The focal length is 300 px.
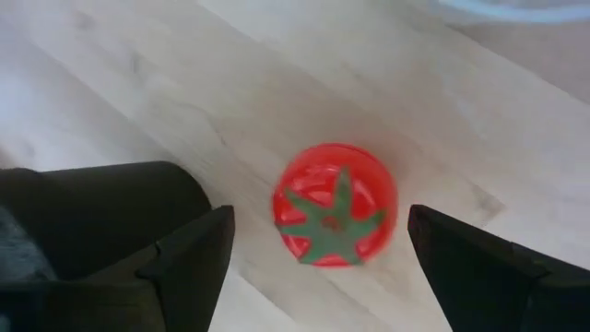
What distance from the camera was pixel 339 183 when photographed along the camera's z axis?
115 mm

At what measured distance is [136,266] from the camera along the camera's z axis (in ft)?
0.21

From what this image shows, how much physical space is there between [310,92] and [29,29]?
0.806ft

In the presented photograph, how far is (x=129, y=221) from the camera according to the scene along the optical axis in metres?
0.14

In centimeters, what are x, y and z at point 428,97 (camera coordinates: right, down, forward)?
(5.7, -3.2, 13.0)

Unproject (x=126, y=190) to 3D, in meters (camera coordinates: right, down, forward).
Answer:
(-0.089, 0.011, 0.155)

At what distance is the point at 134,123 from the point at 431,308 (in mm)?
225

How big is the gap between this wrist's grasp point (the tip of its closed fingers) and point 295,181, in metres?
0.02

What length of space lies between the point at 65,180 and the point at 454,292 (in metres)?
0.17

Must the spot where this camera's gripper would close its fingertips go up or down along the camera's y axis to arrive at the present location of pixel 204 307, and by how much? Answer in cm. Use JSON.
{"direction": "down", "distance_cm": 1.9}

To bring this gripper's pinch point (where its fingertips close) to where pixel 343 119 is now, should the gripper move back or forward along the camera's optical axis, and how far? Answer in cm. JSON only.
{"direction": "forward", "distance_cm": 4.0}

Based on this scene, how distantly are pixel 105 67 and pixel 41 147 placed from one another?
133 mm

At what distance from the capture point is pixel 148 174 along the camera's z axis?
0.590 ft

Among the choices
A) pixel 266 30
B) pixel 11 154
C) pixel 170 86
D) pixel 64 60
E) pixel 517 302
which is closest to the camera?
pixel 517 302

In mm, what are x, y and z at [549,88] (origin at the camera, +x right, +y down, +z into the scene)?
(96, -31, 112)

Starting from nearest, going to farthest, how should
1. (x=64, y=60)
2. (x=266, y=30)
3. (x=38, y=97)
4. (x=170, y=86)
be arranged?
(x=266, y=30), (x=170, y=86), (x=64, y=60), (x=38, y=97)

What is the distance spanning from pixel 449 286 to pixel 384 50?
0.10 m

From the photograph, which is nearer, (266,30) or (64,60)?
(266,30)

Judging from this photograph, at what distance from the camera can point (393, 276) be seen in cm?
16.1

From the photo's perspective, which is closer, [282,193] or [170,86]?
[282,193]

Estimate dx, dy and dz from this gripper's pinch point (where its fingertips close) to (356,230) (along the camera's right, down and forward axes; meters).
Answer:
(0.013, 0.005, 0.006)

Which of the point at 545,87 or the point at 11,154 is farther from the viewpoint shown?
the point at 11,154

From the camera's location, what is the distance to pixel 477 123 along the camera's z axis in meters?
0.12

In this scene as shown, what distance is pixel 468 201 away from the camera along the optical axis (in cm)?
13.5

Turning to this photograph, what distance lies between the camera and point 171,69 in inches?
7.33

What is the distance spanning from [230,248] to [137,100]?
156mm

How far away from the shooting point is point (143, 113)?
20.8 centimetres
